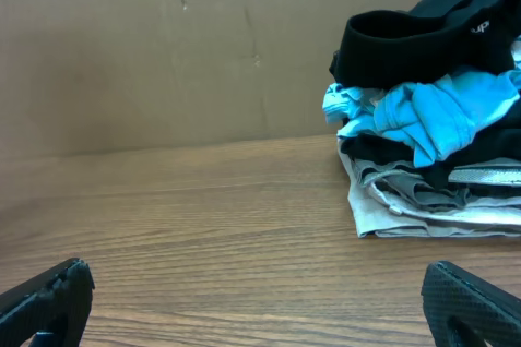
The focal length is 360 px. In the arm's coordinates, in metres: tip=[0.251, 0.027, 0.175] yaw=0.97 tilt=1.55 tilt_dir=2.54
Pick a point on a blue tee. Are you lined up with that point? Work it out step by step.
Blue tee: at (435, 102)
Spot straight below the gripper: below the picture
Error right in the picture ≈ 0.156 m
Error up in the picture ≈ 0.240 m
Picture right, in the arm's axes = (cos(yaw), sin(yaw)) = (cos(0.97), sin(0.97)) = (0.565, 0.825)
Picture up, in the arm's axes = (-sin(yaw), cos(yaw)) = (-0.825, 0.565)
Move = error right * picture right + error up * picture up = 0.156 * (0.565, 0.825) + 0.240 * (-0.825, 0.565) = (-0.110, 0.264) m
Target = tip + move = (0.251, 0.027) + (-0.110, 0.264) = (0.141, 0.291) m
Distance to move = sqrt((-0.110)^2 + 0.264^2) = 0.286 m
Lined up (within 0.02 m)? 0.286 >= 0.02, so no
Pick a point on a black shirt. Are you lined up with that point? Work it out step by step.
Black shirt: at (435, 34)
Spot straight below the gripper: below the picture
Error right in the picture ≈ 0.146 m
Error up in the picture ≈ 0.229 m
Picture right, in the arm's axes = (cos(yaw), sin(yaw)) = (cos(0.97), sin(0.97)) = (0.565, 0.825)
Picture up, in the arm's axes = (-sin(yaw), cos(yaw)) = (-0.825, 0.565)
Move = error right * picture right + error up * picture up = 0.146 * (0.565, 0.825) + 0.229 * (-0.825, 0.565) = (-0.106, 0.250) m
Target = tip + move = (0.251, 0.027) + (-0.106, 0.250) = (0.145, 0.277) m
Distance to move = sqrt((-0.106)^2 + 0.250^2) = 0.272 m
Lined up (within 0.02 m)? 0.272 >= 0.02, so no
